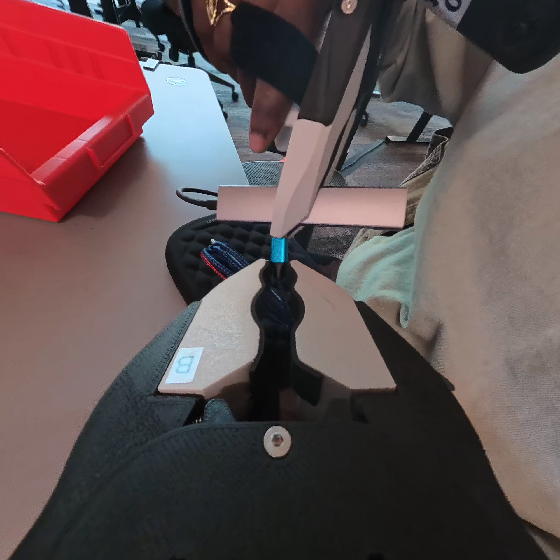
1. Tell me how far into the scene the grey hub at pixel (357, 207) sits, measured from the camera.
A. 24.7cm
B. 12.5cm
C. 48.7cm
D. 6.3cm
B
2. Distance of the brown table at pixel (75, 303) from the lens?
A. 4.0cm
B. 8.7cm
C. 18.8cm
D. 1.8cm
C
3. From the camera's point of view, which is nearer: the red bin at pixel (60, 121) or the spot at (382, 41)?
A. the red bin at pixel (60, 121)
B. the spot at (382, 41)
B
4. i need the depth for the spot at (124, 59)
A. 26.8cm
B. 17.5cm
A
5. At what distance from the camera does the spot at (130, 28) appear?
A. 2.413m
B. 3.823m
A
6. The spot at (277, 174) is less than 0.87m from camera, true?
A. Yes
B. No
A
